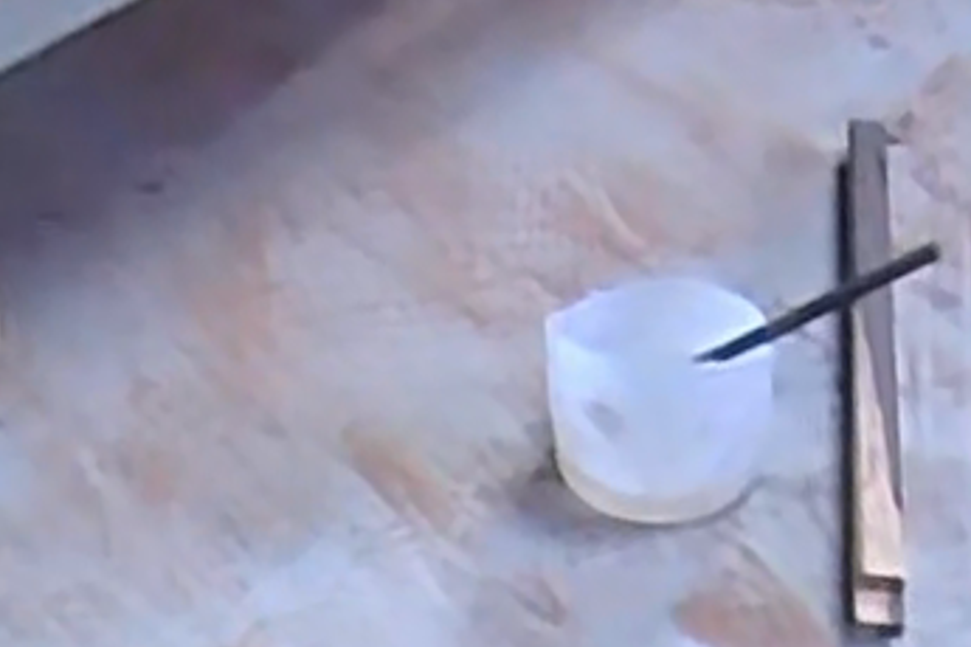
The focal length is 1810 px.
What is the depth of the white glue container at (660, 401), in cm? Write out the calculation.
Edge pixels: (660, 275), (658, 525)
Actual size ≈ 11.2 cm
Apparent size = √((660 − 658)² + (525 − 275)²) = 250 px
Distance from the camera = focal length × actual size ÷ apparent size = 1810 × 11.2 ÷ 250 = 81.1 cm
